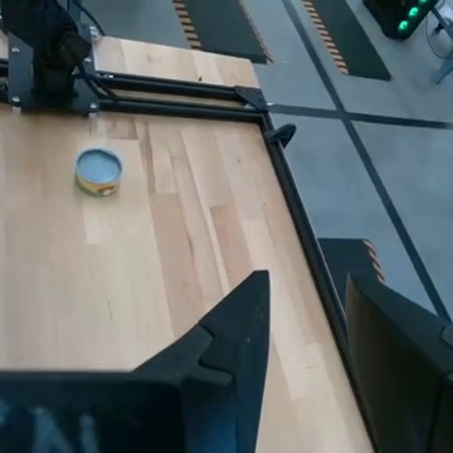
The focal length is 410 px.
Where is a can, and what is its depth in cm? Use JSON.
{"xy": [97, 170], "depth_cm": 57.8}
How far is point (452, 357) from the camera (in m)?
0.062
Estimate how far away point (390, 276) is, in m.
1.958
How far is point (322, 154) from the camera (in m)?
2.216
